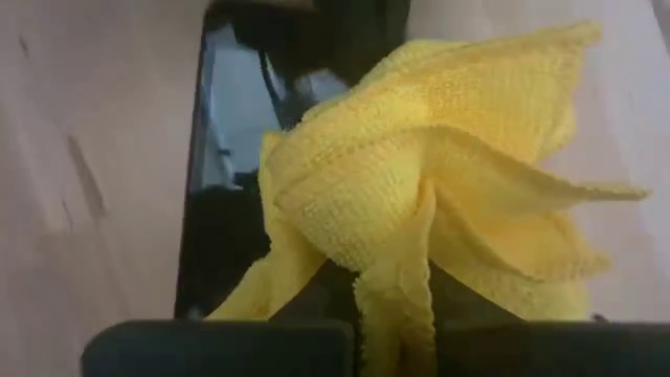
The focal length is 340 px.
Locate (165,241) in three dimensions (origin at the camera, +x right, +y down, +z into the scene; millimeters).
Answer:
(-58, 17, 115)

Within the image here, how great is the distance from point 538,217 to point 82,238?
0.150 m

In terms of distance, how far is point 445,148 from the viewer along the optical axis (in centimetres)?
9.7

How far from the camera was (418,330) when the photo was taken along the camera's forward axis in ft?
0.218

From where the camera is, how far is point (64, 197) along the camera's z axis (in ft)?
0.360

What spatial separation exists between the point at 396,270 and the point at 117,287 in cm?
9.3

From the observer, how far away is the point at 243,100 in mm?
124

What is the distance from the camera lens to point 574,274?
109mm

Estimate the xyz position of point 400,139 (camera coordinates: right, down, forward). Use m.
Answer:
(0.017, -0.014, 0.091)

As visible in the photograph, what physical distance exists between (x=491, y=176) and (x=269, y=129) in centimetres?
7.7

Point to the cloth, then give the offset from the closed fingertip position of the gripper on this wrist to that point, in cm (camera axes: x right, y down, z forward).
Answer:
(418, 179), offset (1.2, -2.2, -1.5)

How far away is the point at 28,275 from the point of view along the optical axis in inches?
4.18

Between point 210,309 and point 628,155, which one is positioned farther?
point 628,155

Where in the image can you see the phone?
(226, 168)

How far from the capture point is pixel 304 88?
0.127 meters

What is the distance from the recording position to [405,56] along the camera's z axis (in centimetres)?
10.0

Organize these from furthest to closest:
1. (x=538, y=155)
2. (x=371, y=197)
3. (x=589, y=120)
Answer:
(x=589, y=120)
(x=538, y=155)
(x=371, y=197)

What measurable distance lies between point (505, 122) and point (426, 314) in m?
0.068

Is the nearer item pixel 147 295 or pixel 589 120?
pixel 147 295
